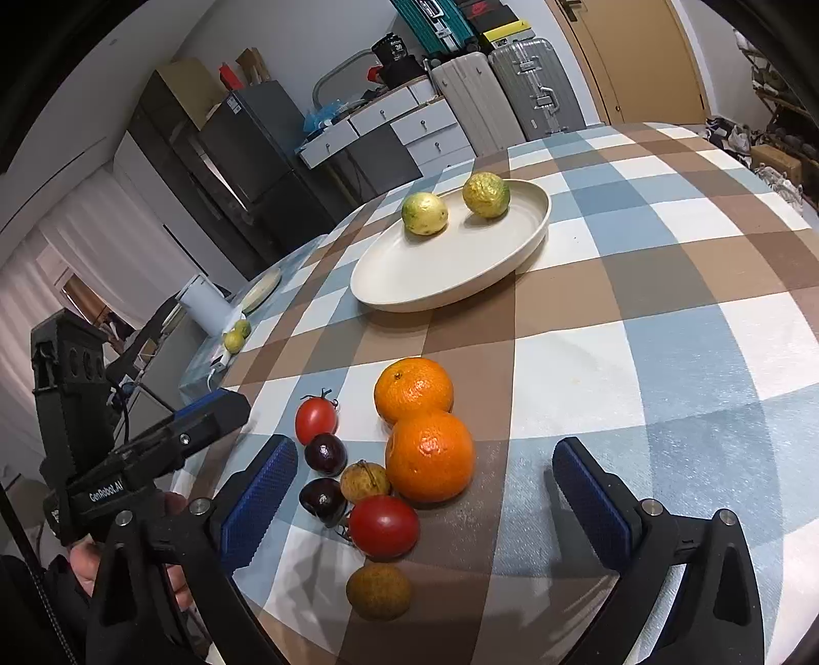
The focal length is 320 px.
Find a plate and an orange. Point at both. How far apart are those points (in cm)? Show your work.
Plate: pixel (408, 271), depth ≈ 30.1 cm
Orange: pixel (430, 451), depth ≈ 12.0 cm
Offset in the image plane ≈ 12.1 cm
Depth offset = 30.1 − 12.0 = 18.1 cm
Distance = √(offset in the image plane² + depth offset²) = √(12.1² + 18.1²) = 21.8 cm
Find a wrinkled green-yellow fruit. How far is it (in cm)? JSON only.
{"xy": [485, 190], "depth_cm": 26.0}
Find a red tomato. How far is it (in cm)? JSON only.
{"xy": [385, 527], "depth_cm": 11.8}
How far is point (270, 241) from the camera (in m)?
2.338
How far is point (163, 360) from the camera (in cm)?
96.8
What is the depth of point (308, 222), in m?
2.021
